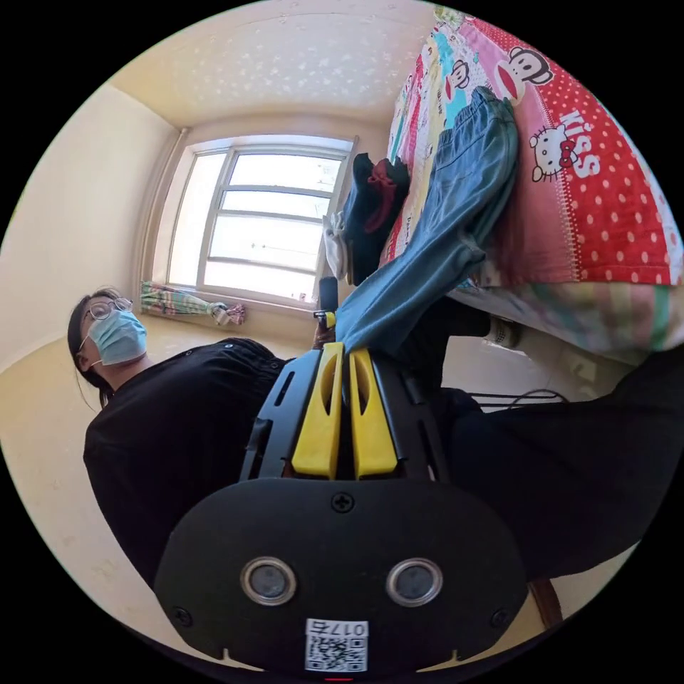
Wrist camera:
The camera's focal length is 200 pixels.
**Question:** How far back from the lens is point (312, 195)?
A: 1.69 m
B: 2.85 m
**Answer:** A

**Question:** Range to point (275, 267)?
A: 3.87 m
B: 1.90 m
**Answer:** B

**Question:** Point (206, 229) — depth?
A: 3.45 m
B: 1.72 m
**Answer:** B

